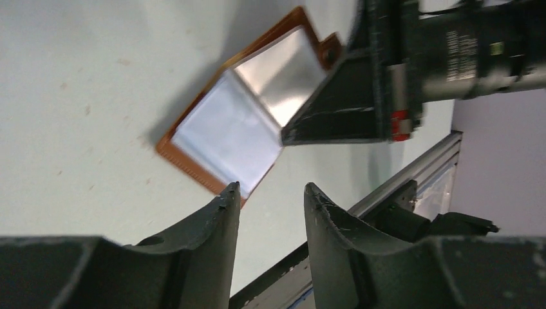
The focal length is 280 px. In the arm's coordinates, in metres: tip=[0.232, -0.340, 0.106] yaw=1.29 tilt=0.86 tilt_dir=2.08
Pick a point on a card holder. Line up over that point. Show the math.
Card holder: pixel (221, 141)
Going straight down, the gripper lands at: (196, 151)
Error right in the image ~ 0.023 m
Error up in the image ~ 0.004 m
Image right, in the arm's axes = (cos(yaw), sin(yaw)) = (cos(1.29), sin(1.29)) = (0.277, 0.961)
Image up, in the arm's axes = (-sin(yaw), cos(yaw)) = (-0.961, 0.277)
Move = error right * image right + error up * image up = 0.023 * (0.277, 0.961) + 0.004 * (-0.961, 0.277) = (0.003, 0.023) m
Target = tip + move = (0.232, -0.340) + (0.003, 0.023) = (0.235, -0.317) m
Distance to move = sqrt(0.003**2 + 0.023**2) = 0.023 m
Already lined up (within 0.02 m)? 0.023 >= 0.02, so no
